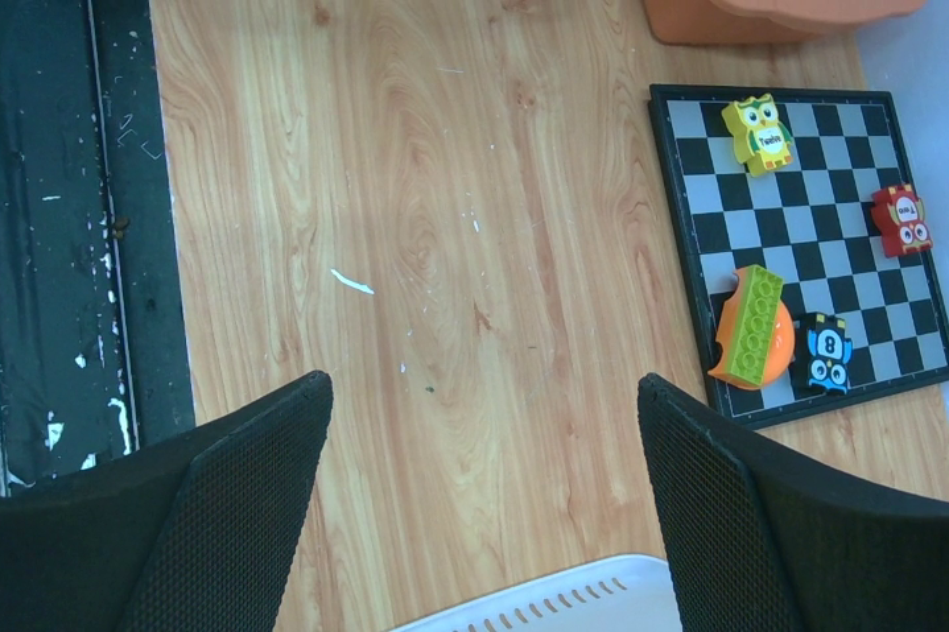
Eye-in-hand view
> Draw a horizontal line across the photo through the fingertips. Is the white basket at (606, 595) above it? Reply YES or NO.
NO
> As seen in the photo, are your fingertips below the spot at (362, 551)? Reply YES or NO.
NO
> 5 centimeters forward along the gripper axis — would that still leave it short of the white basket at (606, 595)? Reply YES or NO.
NO
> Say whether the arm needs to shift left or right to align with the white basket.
right
